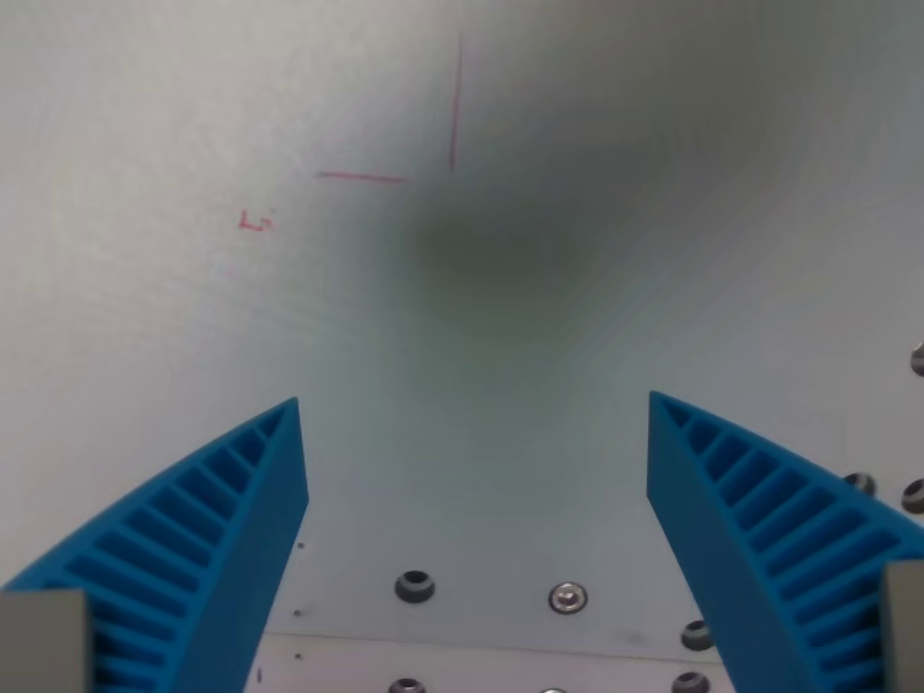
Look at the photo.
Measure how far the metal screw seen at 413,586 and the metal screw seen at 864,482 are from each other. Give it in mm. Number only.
203
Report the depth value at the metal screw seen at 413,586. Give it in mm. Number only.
399
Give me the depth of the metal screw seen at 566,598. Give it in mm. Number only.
402
